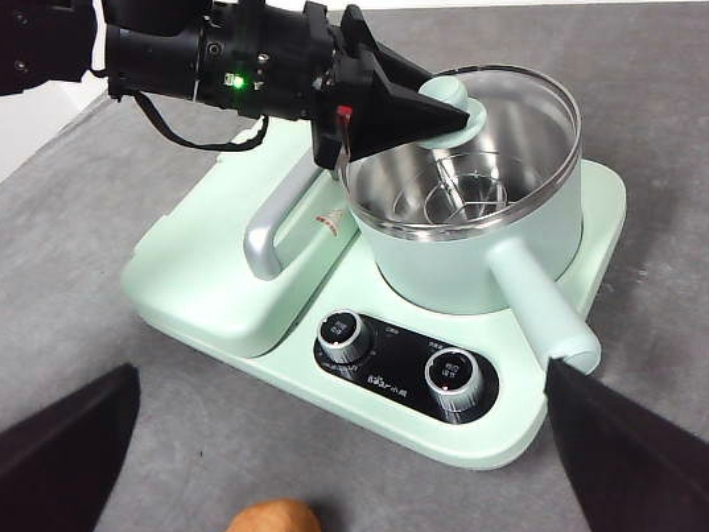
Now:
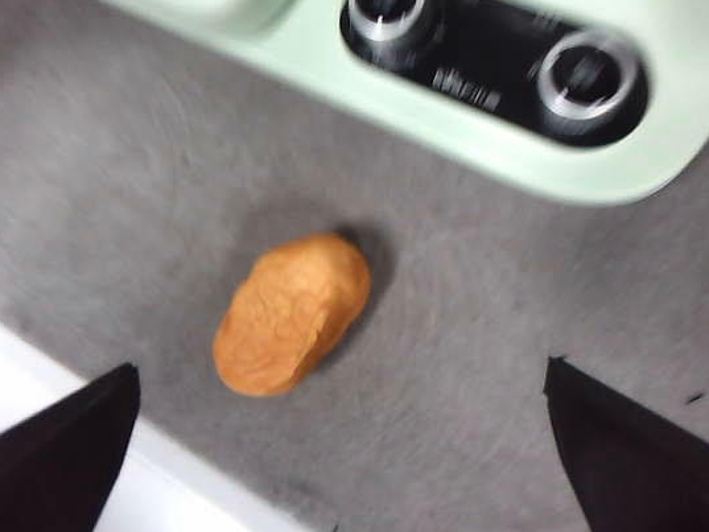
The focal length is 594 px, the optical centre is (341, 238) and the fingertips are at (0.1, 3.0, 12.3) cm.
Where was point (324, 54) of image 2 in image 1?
[304, 368]
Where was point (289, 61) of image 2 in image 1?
[283, 373]
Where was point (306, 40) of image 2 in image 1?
[294, 359]
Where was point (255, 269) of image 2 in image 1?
[233, 522]
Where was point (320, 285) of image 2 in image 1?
[279, 531]
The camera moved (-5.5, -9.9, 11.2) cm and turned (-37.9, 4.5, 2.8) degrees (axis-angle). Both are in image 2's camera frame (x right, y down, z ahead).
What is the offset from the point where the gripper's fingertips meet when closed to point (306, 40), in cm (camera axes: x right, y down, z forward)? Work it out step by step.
Same point in image 1: (294, 359)
Lens distortion: small
Corrected for the turn = (294, 359) rotated by (37.9, -4.5, -2.8) degrees = (234, -54)
Shift in y = -54 − 40 = -94 px
Pixels from centre = -54 − 238 = -292 px
Depth = (focal length × move down − pixels from centre × move ahead) / shift = (594 × (-9.9) − (-292) × 11.2) / (-94) = (-5880.6 − (-3270.4)) / (-94) = -2610.2 / (-94) = 27.8 cm
Right of the camera = (x − centre x) × depth / focal length = (306 − 341) × 27.8 / 594 = -1.6 cm
Down from the camera = (y − centre y) × depth / focal length = (40 − 238) × 27.8 / 594 = -9.3 cm
From the fingertips = (right, down, depth) − fingertips = (-1.6, -9.3, 27.8) − (0.1, 3.0, 12.3) = (-1.7, -12.3, 15.5) cm
Between the fingers? no
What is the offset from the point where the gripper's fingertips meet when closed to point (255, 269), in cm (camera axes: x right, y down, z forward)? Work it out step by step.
Same point in image 1: (233, 522)
Lens distortion: small
Corrected for the turn = (233, 522) rotated by (37.9, -4.5, -2.8) degrees = (197, 115)
Shift in y = 115 − 269 = -154 px
Pixels from centre = 115 − 238 = -123 px
Depth = (focal length × move down − pixels from centre × move ahead) / shift = (594 × (-9.9) − (-123) × 11.2) / (-154) = (-5880.6 − (-1377.6)) / (-154) = -4503 / (-154) = 29.2 cm
Right of the camera = (x − centre x) × depth / focal length = (255 − 341) × 29.2 / 594 = -4.2 cm
Down from the camera = (y − centre y) × depth / focal length = (269 − 238) × 29.2 / 594 = 1.5 cm
From the fingertips = (right, down, depth) − fingertips = (-4.2, 1.5, 29.2) − (0.1, 3.0, 12.3) = (-4.3, -1.5, 16.9) cm
Between the fingers? no
